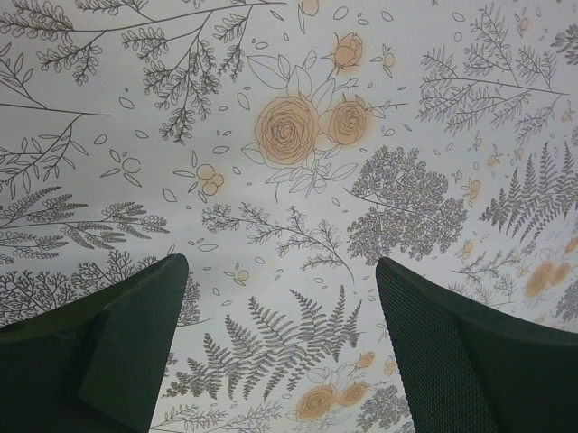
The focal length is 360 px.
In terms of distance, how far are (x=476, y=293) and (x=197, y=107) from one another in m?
0.321

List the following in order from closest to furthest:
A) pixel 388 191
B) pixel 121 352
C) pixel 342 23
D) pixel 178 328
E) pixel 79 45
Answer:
pixel 121 352
pixel 79 45
pixel 342 23
pixel 178 328
pixel 388 191

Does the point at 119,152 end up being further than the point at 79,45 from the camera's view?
Yes

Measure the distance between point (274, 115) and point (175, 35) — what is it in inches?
2.42

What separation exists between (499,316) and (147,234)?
163 mm

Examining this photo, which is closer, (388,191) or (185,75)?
(185,75)

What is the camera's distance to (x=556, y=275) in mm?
410

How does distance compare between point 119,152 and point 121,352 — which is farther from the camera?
point 119,152

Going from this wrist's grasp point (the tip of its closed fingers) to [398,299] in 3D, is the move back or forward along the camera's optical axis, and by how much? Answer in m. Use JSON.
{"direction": "back", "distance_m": 0.030}

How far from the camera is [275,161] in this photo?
204 millimetres

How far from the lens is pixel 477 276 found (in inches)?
13.36

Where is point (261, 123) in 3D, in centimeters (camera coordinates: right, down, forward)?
(-1.1, -5.2, 19.2)

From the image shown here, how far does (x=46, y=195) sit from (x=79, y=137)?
0.102 ft

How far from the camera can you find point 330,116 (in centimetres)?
20.8

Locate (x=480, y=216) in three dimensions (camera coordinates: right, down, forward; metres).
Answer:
(0.172, -0.003, 0.305)

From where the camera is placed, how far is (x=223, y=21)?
0.165 meters

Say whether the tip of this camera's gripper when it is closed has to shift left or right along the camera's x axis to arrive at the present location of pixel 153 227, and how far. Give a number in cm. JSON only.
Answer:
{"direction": "left", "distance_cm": 6.7}

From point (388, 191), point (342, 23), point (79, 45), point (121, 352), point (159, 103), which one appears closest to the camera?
point (121, 352)

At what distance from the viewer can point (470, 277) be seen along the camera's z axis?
13.17 inches

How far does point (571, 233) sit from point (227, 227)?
0.393m

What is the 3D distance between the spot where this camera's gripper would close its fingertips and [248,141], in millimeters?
77

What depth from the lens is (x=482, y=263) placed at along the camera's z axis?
1.098ft

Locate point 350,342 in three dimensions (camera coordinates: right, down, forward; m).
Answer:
(0.058, 0.102, 0.295)

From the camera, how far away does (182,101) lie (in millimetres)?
171

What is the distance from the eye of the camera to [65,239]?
173mm

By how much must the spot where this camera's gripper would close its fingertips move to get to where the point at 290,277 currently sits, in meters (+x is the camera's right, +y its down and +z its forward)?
(0.007, 0.021, 0.092)

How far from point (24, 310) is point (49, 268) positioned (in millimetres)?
26
